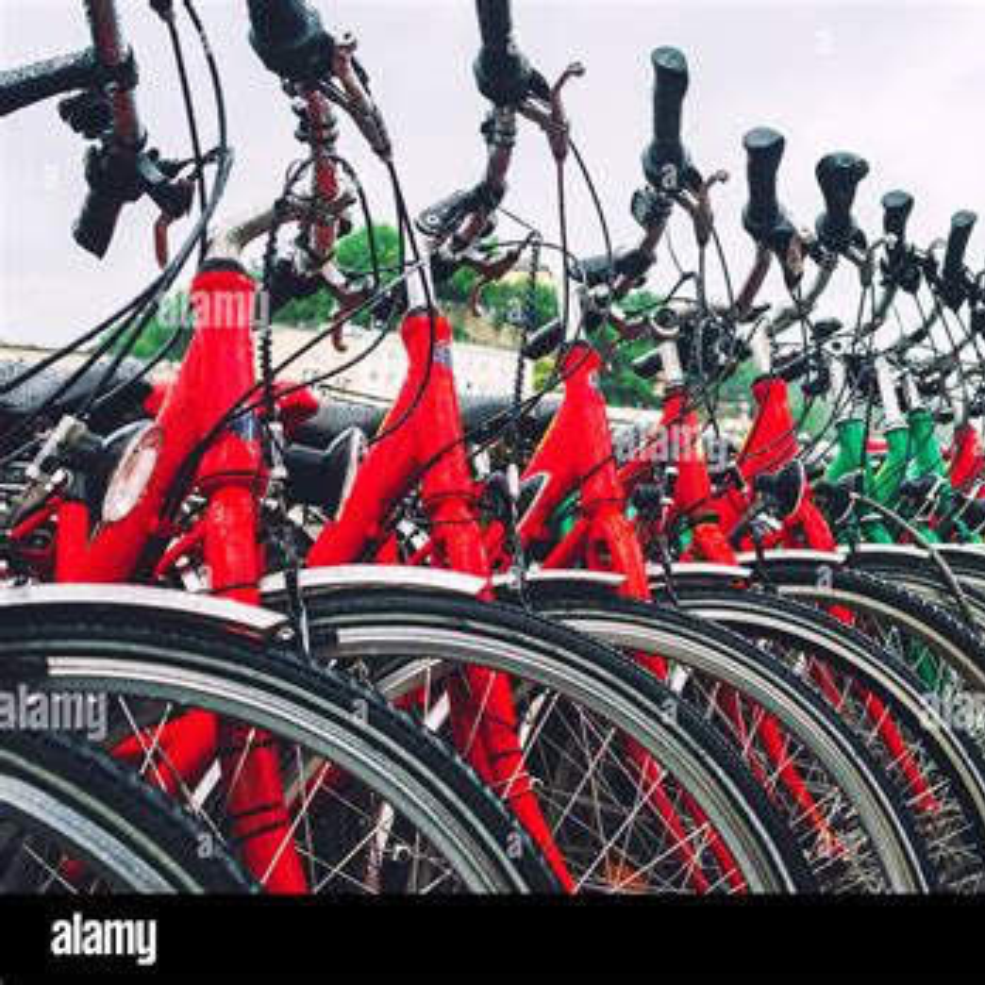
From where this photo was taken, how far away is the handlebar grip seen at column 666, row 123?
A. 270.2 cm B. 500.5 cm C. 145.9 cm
C. 145.9 cm
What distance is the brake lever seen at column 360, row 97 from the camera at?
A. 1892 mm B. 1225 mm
B. 1225 mm
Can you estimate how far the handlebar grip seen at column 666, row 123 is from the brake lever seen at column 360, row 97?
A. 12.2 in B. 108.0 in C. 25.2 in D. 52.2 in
A. 12.2 in
